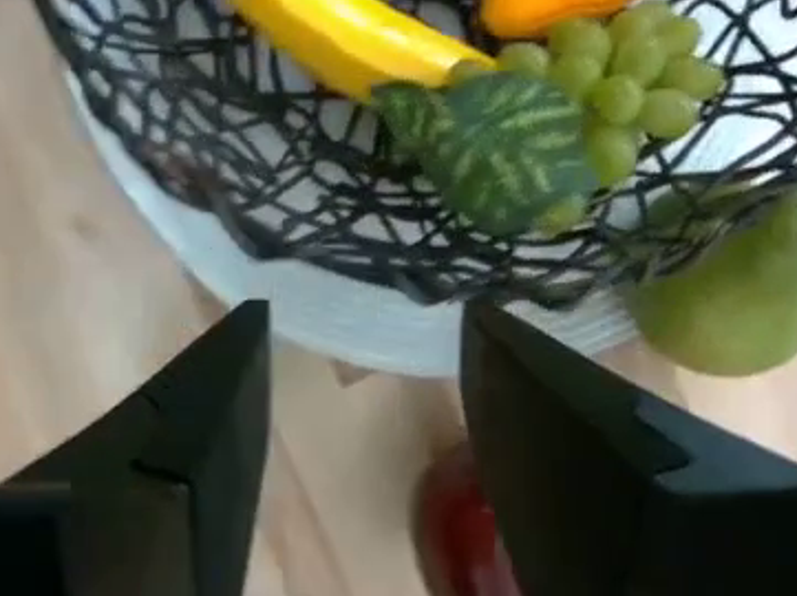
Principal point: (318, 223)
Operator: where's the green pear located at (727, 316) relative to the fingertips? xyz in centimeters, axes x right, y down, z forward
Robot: 14.5, 1.9, 15.8
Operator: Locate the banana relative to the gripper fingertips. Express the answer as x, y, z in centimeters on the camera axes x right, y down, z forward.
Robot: 0.4, -8.7, 16.5
